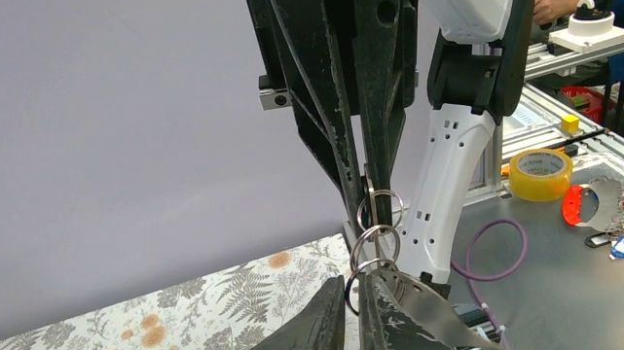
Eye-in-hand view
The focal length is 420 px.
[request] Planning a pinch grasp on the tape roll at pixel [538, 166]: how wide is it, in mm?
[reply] About 100 millimetres.
